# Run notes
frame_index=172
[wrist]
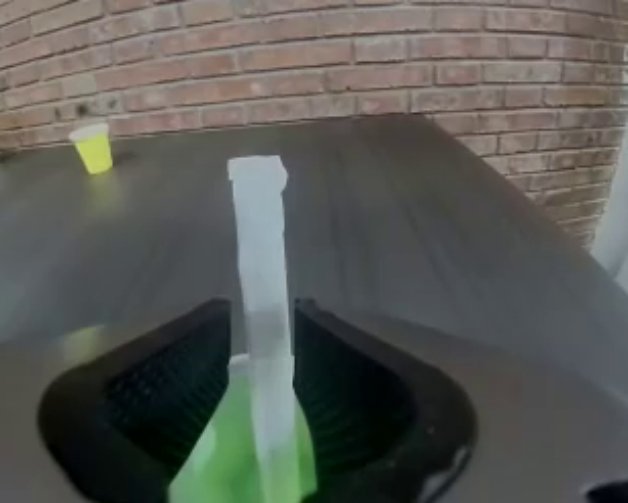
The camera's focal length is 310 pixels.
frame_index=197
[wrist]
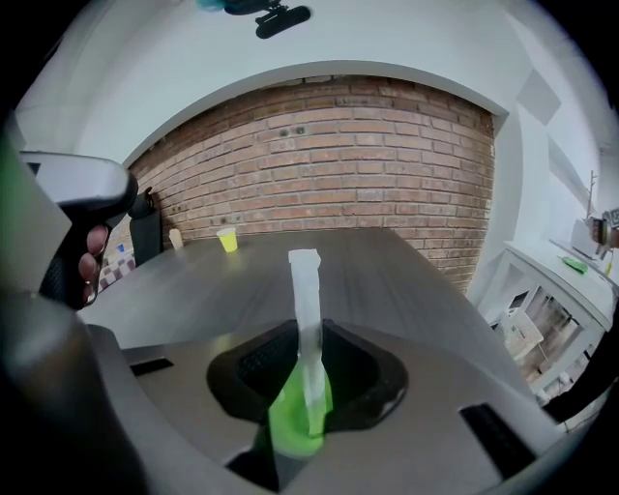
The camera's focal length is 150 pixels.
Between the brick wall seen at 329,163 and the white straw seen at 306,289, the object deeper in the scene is the brick wall.
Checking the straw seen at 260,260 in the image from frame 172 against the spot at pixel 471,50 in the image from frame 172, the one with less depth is the straw seen at 260,260 in the image from frame 172.
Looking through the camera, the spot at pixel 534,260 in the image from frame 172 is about 27cm away.
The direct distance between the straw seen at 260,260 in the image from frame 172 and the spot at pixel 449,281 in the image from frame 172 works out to 21cm.
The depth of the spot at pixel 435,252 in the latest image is 63cm.
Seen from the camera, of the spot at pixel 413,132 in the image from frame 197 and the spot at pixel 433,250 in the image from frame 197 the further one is the spot at pixel 433,250 in the image from frame 197.
